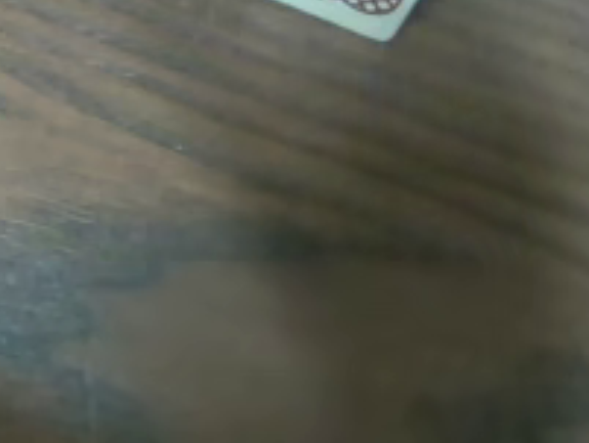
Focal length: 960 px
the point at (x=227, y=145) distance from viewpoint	7 in
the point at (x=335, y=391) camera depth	7 in
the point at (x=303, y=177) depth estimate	7 in
